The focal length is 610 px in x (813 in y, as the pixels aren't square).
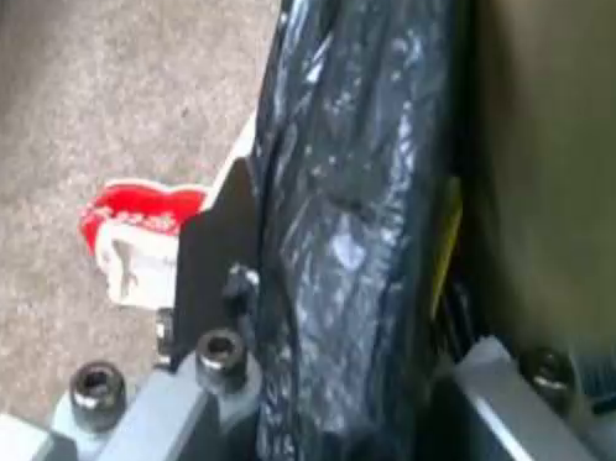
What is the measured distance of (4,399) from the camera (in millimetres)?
371

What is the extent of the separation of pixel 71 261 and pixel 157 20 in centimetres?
19.3

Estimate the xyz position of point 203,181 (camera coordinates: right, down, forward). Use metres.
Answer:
(-0.079, -0.028, 0.441)

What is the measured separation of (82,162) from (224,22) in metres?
0.154

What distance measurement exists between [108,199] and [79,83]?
0.368ft

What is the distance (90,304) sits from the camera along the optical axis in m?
0.401

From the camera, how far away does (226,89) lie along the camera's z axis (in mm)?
478

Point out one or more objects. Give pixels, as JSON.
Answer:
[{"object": "red-white packet", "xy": [136, 231]}]

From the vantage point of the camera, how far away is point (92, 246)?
41.2cm

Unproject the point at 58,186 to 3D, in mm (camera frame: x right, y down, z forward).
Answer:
(-196, -26, 445)

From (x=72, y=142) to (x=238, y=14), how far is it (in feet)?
0.544

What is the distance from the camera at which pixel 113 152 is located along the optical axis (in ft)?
1.498

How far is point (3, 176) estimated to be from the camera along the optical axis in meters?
0.453

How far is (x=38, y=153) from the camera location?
1.516ft

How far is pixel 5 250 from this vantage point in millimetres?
422
